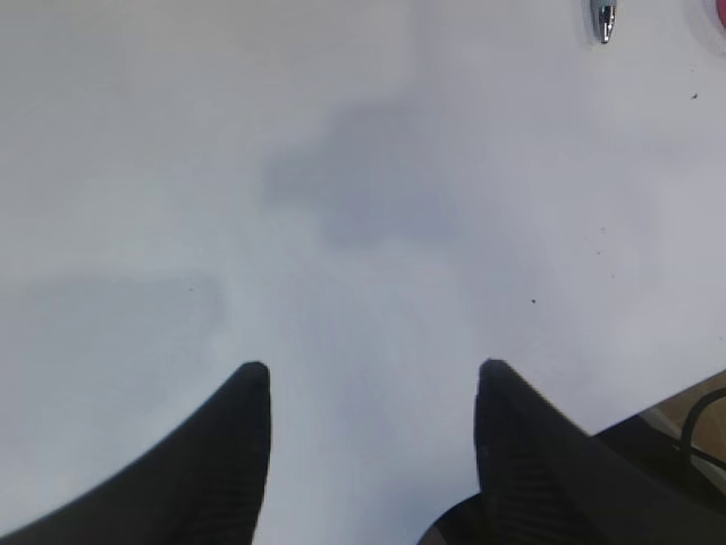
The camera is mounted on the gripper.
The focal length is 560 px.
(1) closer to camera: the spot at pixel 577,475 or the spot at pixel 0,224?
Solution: The spot at pixel 577,475.
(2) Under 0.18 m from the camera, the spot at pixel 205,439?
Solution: Yes.
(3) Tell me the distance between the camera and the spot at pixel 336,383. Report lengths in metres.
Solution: ~0.250 m.
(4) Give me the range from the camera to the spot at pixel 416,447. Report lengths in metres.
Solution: ~0.254 m.
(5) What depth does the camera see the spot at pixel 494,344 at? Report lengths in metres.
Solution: ~0.261 m.
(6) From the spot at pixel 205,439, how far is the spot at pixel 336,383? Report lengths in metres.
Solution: ~0.167 m.
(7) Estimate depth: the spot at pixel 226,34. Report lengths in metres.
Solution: ~0.252 m.
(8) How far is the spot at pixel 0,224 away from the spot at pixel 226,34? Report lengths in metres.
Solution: ~0.126 m.
